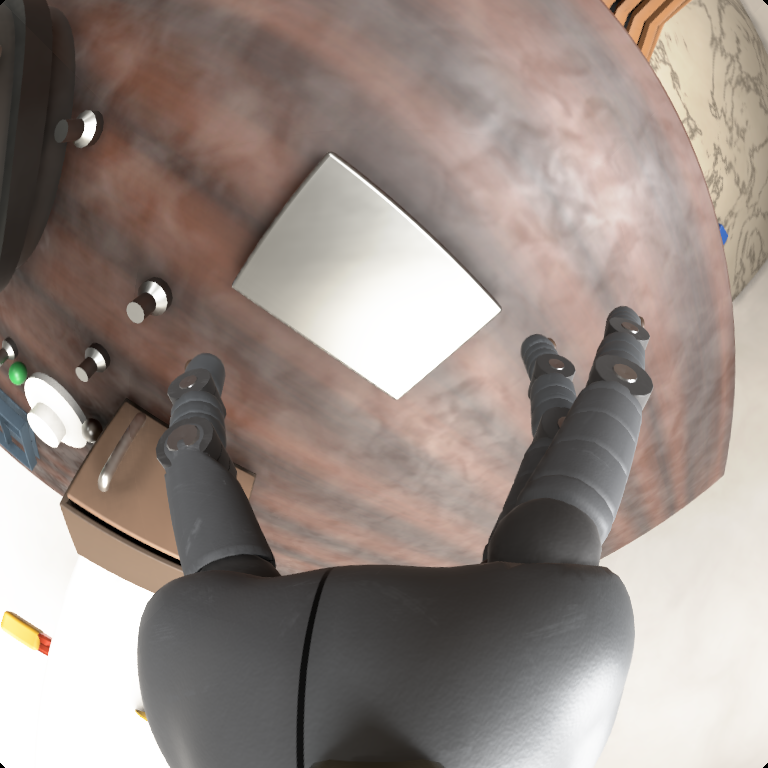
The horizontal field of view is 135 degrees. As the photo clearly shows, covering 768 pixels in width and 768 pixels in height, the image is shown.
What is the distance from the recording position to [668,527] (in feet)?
2.804

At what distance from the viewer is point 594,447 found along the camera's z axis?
0.159 feet

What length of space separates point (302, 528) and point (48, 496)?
0.880 metres

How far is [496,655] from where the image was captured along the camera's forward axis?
23 mm

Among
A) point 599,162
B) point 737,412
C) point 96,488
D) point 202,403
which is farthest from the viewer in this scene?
point 737,412

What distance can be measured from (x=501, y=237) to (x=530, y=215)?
2.5 centimetres

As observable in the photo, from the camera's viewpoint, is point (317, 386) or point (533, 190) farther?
point (317, 386)

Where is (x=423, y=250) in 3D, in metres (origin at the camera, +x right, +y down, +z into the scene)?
(0.022, -0.074, 0.169)

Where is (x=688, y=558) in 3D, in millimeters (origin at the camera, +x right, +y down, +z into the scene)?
(1156, 662, 714)

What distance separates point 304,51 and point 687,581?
1.592 metres

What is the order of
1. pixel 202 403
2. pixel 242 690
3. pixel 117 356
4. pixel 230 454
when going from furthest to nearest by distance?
pixel 230 454 > pixel 117 356 > pixel 202 403 > pixel 242 690

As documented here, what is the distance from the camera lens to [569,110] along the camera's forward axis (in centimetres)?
12.4

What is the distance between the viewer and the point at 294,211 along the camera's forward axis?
0.152 m

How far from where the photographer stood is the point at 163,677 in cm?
2.4

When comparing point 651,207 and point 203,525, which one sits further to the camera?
point 651,207

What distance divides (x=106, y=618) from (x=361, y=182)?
0.650 metres

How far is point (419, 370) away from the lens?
0.219 m

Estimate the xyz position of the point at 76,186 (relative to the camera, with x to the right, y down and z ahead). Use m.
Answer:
(-0.225, -0.145, 0.128)

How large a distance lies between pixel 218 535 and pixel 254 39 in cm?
23.1

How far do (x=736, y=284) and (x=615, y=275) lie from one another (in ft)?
5.825

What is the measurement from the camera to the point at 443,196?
165 millimetres

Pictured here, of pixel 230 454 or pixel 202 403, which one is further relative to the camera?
pixel 230 454

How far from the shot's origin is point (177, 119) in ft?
0.396
